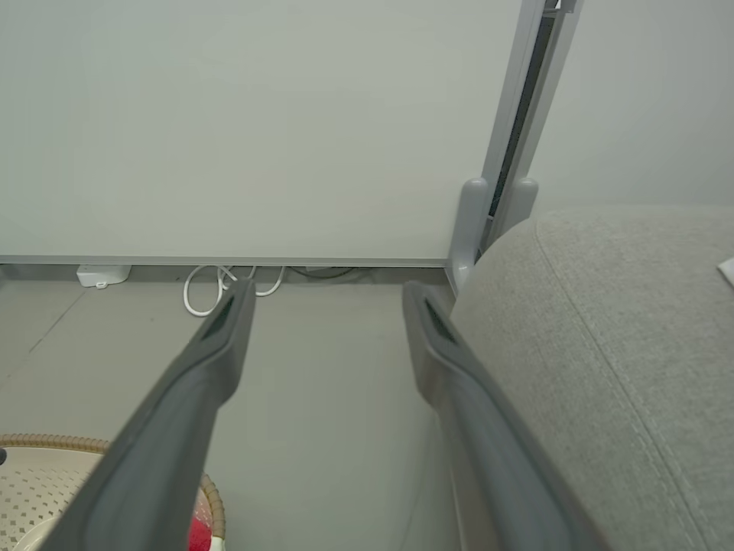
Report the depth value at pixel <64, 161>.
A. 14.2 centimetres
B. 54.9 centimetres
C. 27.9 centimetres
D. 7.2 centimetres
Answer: B.
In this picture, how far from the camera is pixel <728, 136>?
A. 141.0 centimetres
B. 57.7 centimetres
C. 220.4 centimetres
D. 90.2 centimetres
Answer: B.
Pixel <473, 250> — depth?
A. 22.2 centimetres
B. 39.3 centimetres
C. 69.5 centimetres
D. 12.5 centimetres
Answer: C.
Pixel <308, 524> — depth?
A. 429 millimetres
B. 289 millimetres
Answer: A.
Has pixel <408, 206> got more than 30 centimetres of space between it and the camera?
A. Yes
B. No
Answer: A.
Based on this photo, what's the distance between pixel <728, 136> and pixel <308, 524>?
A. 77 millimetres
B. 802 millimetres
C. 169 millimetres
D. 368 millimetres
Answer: B.
